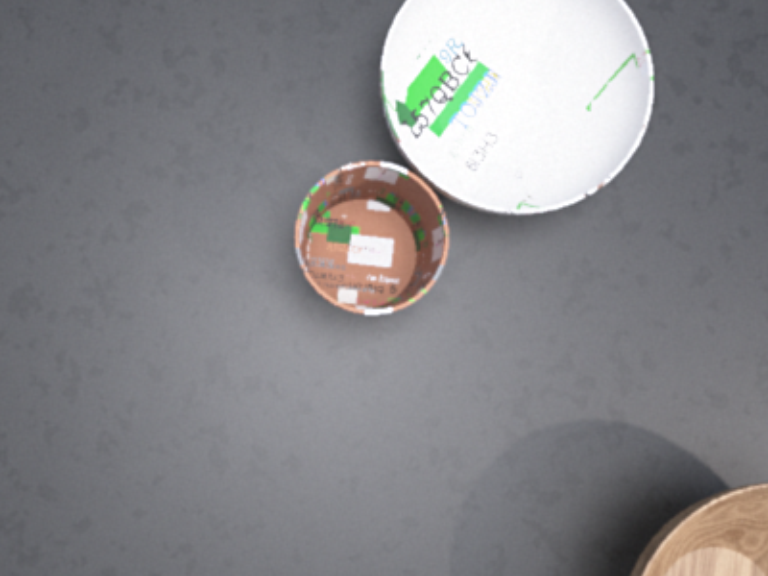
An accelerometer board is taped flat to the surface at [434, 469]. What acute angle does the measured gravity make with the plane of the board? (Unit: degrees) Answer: 90
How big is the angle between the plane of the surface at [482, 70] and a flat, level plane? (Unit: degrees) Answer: 1
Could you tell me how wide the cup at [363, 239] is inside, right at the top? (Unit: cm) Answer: 6
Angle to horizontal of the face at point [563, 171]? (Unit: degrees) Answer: 50
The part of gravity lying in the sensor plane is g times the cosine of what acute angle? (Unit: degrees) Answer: 83
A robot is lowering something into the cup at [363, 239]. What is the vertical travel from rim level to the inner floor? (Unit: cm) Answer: 7
